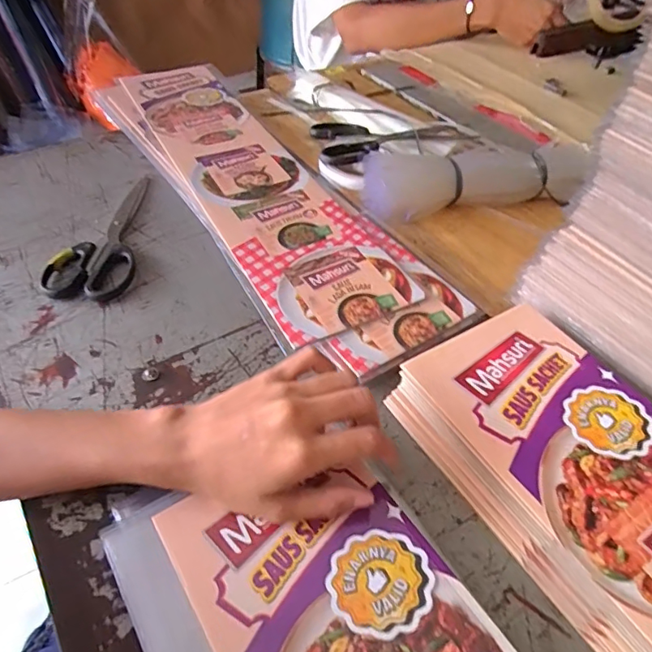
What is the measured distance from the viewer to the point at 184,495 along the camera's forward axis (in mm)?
300

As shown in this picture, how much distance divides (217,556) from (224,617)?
0.031 m

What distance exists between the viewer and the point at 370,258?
44.8cm

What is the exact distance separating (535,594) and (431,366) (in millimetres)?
147

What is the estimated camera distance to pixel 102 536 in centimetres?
28.4

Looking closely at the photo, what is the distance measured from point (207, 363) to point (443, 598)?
226mm

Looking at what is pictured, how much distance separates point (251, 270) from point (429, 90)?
45.0 centimetres

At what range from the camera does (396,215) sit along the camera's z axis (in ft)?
1.626

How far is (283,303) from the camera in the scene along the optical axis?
0.405m

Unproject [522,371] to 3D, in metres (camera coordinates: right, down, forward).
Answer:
(0.138, 0.032, 0.352)

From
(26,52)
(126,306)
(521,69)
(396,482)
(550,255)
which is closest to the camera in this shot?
(396,482)

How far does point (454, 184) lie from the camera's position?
0.500 metres

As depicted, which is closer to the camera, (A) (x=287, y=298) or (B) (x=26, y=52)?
(A) (x=287, y=298)

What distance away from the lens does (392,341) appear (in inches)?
15.30

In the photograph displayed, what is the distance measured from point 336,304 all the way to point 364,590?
213 millimetres

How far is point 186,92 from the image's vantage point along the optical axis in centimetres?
67.8

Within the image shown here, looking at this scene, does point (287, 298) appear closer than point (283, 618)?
No

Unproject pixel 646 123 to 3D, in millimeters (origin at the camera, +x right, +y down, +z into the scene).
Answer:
(184, -116, 288)

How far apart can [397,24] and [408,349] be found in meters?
0.764

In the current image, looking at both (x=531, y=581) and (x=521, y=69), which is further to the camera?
(x=521, y=69)

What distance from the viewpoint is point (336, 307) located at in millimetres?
406

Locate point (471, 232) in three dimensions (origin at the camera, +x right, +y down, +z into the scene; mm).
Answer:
(144, -93, 497)

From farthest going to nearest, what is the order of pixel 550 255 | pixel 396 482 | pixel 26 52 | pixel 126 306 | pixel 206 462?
pixel 26 52 > pixel 126 306 > pixel 550 255 > pixel 396 482 > pixel 206 462
